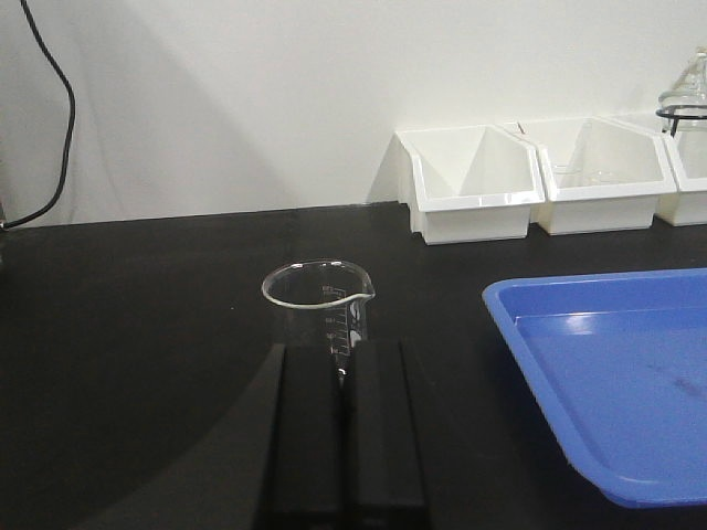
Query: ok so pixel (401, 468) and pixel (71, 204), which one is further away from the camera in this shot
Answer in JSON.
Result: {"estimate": "pixel (71, 204)"}
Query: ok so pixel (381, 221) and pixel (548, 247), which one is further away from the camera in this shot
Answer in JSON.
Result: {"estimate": "pixel (381, 221)"}
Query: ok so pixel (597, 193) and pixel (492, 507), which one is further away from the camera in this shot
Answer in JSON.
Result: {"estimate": "pixel (597, 193)"}
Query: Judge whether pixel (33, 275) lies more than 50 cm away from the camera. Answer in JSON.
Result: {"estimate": true}
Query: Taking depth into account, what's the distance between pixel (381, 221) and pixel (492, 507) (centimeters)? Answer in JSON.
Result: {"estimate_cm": 73.9}
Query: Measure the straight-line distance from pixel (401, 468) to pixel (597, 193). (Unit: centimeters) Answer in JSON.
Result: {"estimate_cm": 66.2}
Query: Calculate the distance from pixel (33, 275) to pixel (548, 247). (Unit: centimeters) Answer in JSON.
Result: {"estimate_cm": 64.5}
